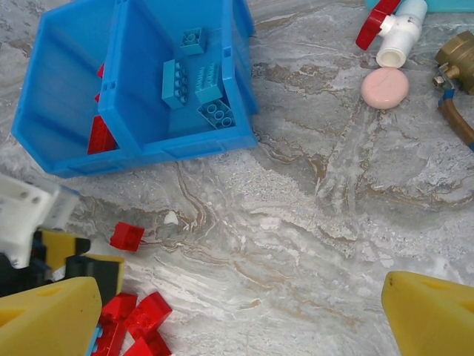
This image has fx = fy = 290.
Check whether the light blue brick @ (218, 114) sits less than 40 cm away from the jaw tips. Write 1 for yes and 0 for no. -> 1
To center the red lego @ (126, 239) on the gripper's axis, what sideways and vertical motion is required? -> 14.0 cm to the left, 15.1 cm down
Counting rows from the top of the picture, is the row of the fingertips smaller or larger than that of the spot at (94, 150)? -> larger
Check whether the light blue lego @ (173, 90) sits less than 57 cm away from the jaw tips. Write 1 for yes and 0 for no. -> 1
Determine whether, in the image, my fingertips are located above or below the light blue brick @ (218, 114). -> below
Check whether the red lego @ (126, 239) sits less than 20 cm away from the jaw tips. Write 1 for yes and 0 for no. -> 0
